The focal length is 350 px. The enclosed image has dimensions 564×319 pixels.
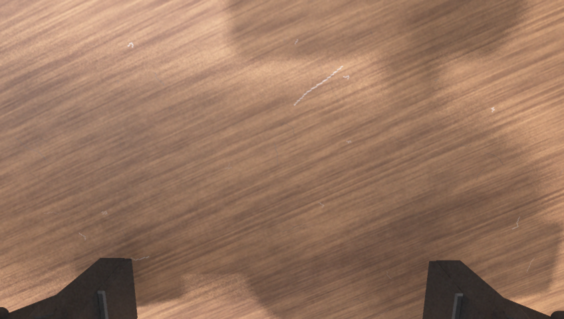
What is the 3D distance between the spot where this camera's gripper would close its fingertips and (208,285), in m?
0.027

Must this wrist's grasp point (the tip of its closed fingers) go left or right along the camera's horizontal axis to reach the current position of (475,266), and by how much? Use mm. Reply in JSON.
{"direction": "right", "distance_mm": 69}

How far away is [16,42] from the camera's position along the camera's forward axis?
0.099m

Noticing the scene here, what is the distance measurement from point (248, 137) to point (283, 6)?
3.9 centimetres

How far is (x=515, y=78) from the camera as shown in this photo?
0.347ft

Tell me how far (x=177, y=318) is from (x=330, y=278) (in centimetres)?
5.7

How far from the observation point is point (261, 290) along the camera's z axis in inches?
4.83

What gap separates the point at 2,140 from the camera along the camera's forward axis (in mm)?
106

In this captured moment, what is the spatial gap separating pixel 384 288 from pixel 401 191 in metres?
0.037

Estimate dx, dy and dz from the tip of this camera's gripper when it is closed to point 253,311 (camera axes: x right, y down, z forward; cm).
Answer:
(-1.0, 1.2, 1.2)

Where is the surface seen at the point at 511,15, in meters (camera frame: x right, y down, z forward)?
(0.066, -0.042, 0.101)

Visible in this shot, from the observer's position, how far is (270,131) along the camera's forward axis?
108 mm

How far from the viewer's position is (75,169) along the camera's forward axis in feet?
0.358

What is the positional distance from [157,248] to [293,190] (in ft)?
0.163

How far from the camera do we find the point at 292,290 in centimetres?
12.3

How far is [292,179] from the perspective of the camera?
0.368 feet

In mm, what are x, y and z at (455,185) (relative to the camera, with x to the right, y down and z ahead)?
(57, 8, 114)

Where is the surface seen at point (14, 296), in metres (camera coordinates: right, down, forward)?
(-0.092, 0.047, 0.120)

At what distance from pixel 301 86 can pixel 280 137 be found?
0.055 ft

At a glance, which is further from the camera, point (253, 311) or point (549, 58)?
point (253, 311)

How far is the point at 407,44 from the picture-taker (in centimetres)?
10.2
